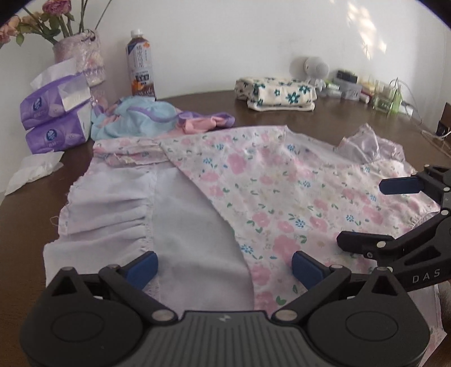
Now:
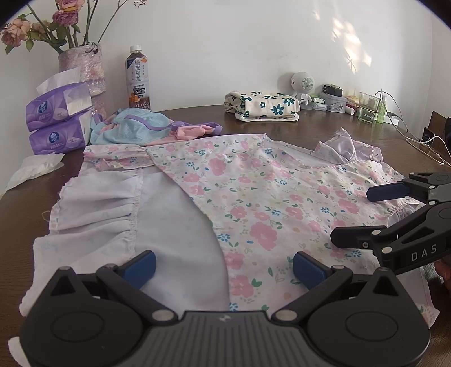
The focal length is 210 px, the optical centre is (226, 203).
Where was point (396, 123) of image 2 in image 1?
[410, 113]
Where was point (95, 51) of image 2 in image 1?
[92, 39]
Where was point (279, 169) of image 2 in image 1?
[302, 168]
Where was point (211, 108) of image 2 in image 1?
[220, 94]
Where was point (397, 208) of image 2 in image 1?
[419, 218]
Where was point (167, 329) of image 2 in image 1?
on the gripper
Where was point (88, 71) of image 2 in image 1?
[86, 61]
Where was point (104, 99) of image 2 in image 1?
[105, 88]
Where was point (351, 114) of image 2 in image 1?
[366, 102]
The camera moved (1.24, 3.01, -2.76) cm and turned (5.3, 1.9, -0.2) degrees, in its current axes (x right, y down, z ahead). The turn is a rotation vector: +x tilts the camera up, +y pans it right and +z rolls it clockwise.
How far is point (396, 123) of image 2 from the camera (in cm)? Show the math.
In image 1: (410, 113)
Lens distortion: too large to triangulate
Depth ≈ 69.2 cm
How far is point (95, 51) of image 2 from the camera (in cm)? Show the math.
In image 1: (92, 39)
Lens distortion: too large to triangulate
Depth ≈ 33.9 cm
